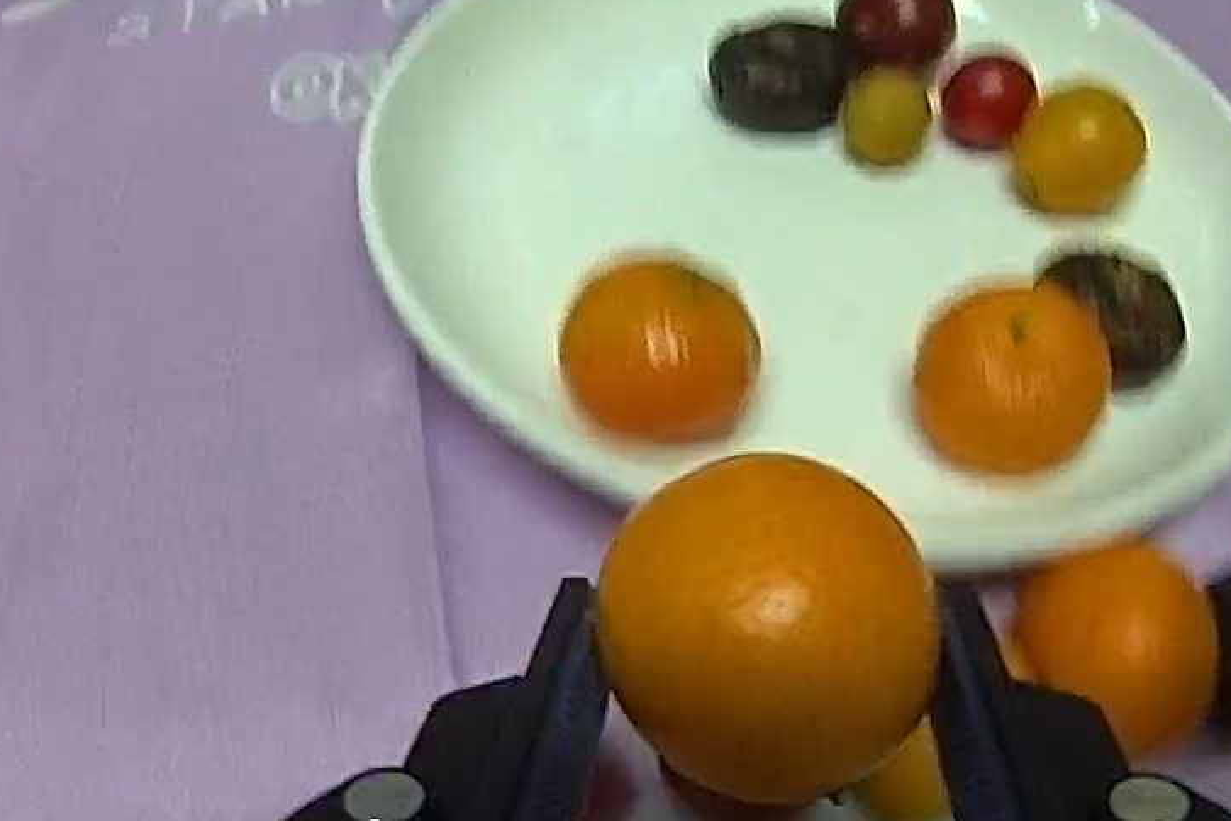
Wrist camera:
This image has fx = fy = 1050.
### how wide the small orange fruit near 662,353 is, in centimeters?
about 4.2 cm

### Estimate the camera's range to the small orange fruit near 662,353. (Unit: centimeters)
about 21.1 cm

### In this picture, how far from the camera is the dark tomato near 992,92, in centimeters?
about 29.8 cm

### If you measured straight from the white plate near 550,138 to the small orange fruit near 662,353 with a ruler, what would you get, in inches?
about 4.4 in

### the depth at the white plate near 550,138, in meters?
about 0.296 m

